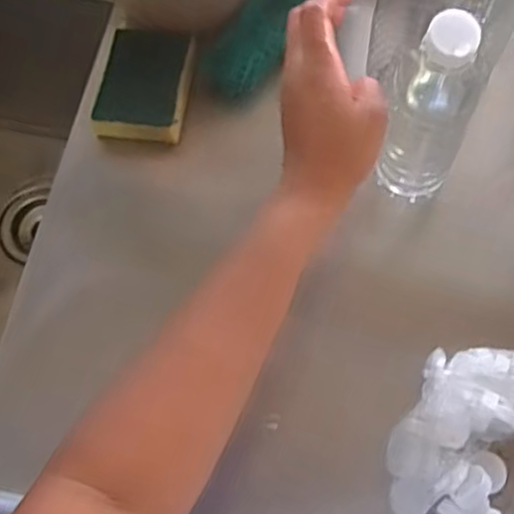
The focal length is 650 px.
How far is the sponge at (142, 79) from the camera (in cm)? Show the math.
Edge pixels: (150, 30), (134, 142)
Actual size ≈ 9.9 cm
Size in pixels = sqrt((150 - 134)^2 + (142 - 30)^2) = 113 px
Depth = focal length * actual size / size in pixels = 650 * 9.9 / 113 = 56.9 cm
